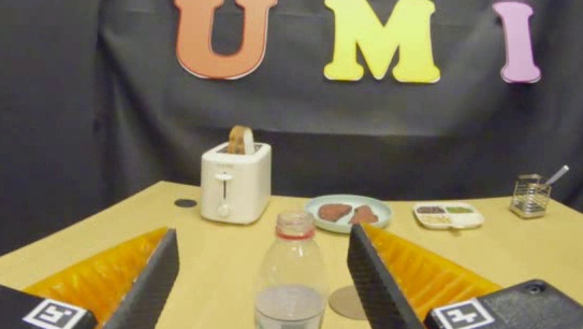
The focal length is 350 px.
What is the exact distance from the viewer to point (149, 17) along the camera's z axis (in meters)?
0.925

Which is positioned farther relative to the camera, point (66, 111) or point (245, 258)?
point (66, 111)

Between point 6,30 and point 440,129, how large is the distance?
4.103ft

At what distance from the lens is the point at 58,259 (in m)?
0.459

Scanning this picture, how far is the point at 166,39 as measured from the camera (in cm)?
94.8

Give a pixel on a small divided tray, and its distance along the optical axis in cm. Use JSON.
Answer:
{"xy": [448, 215], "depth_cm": 75.7}

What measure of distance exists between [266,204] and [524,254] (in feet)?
1.948

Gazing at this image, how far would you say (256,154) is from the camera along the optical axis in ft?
2.477

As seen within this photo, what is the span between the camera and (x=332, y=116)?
968 mm

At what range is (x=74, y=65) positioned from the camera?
860 millimetres

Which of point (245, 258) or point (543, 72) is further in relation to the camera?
point (543, 72)

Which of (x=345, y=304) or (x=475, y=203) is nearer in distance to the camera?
(x=345, y=304)

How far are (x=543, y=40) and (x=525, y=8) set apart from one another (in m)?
0.142

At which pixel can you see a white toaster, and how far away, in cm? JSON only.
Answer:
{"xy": [235, 183], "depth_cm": 70.8}

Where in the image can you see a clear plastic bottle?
(289, 305)

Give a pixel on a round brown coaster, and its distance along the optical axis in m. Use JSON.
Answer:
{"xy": [344, 302], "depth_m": 0.435}

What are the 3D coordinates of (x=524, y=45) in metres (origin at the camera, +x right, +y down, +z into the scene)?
(0.786, -0.395, 0.916)

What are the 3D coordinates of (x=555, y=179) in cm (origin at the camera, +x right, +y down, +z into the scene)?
(63.1, 8.0, 67.1)

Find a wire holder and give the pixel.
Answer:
(530, 196)

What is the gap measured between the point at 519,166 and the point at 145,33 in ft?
4.245

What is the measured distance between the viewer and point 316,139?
3.207ft

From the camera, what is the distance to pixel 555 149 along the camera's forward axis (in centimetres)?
98.2
